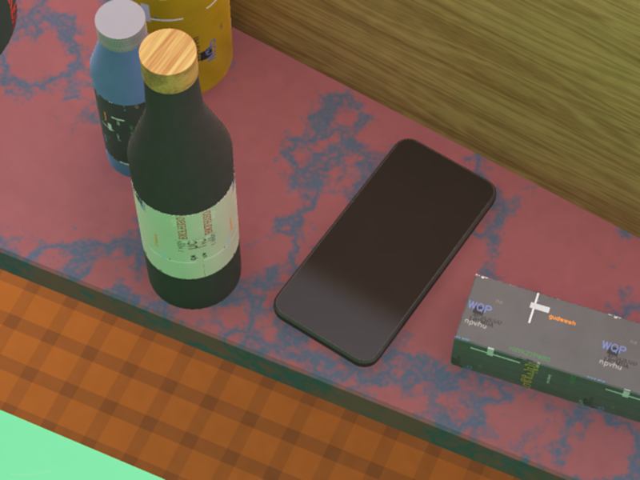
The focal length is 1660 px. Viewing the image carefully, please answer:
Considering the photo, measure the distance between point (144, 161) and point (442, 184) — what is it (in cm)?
24.2

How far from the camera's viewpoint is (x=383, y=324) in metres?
1.034

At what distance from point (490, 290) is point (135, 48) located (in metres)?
0.260

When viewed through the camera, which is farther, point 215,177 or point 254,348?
point 254,348

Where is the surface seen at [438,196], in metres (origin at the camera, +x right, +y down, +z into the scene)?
(0.077, -0.028, 1.081)

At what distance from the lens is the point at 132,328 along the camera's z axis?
1.800m

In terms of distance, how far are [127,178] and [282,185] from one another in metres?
0.102

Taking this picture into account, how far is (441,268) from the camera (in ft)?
3.461

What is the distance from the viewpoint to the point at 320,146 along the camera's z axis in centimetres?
111.0

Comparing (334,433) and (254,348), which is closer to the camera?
(254,348)

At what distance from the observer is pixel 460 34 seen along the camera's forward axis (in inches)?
39.97

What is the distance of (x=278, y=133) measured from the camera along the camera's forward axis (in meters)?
1.115

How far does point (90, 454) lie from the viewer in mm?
442

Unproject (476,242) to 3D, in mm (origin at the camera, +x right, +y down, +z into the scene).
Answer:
(101, 1, 1074)

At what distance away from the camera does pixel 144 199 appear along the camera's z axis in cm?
94.9

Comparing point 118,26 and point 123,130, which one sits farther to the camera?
point 123,130

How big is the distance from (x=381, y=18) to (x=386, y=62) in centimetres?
4.4
